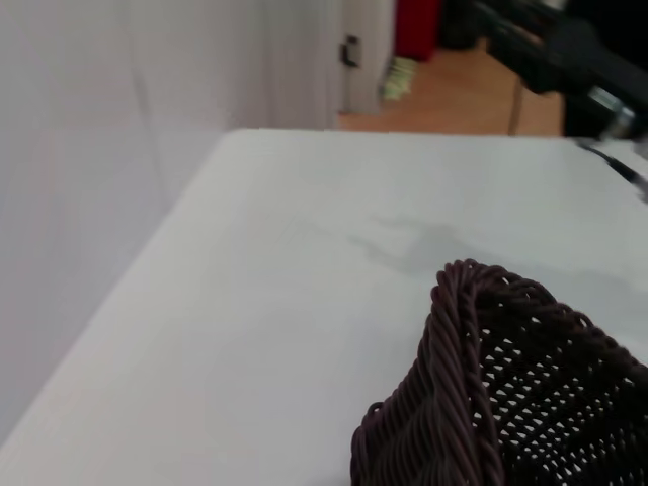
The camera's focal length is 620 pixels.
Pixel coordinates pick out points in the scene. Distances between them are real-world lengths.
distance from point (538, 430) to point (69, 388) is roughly 16 inches
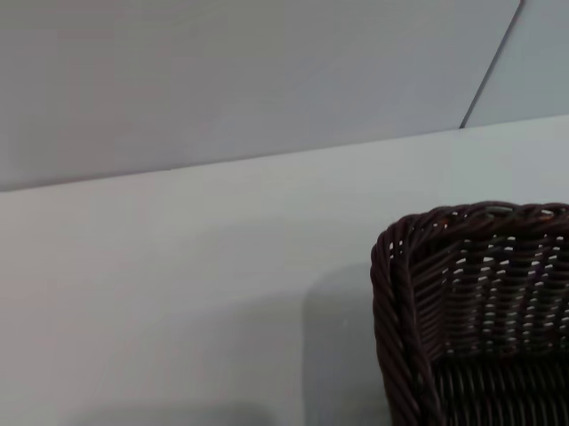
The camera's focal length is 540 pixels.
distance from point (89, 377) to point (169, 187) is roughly 7 inches
